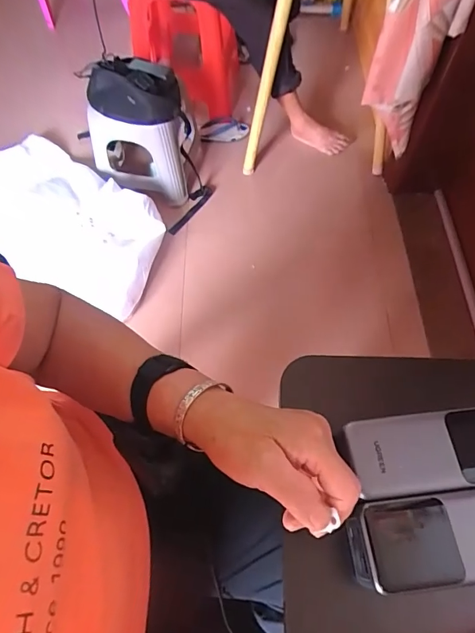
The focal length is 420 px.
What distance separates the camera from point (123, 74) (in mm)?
1111

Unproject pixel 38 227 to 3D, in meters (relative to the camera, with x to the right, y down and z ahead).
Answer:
(-0.597, -0.266, 1.271)

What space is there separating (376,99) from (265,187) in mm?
486

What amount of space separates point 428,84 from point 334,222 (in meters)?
0.535

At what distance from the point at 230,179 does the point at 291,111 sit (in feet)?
0.999

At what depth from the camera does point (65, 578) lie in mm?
265

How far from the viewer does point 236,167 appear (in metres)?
1.523

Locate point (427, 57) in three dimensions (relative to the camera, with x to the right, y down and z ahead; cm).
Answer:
(46.1, -62.8, 102.7)

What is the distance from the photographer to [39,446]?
267mm

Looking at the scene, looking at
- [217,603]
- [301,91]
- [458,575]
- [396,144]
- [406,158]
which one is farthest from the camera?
[301,91]

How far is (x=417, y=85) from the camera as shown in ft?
3.621

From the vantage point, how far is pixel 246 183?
1533 mm

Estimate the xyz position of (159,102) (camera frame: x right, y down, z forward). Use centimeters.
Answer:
(-20.6, -56.3, 111.6)

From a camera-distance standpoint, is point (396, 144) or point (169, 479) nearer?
point (169, 479)

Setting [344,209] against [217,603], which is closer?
[217,603]

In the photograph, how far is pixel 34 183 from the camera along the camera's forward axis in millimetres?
1350

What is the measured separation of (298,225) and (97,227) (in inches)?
28.94

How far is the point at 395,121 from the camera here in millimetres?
1273

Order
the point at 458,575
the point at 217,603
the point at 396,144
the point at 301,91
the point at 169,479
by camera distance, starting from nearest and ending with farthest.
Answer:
the point at 458,575, the point at 169,479, the point at 217,603, the point at 396,144, the point at 301,91

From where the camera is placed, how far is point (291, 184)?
1570 mm

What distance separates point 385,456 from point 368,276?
4.168 ft

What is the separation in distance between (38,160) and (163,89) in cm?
52.0

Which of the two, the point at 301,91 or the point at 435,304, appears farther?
the point at 301,91
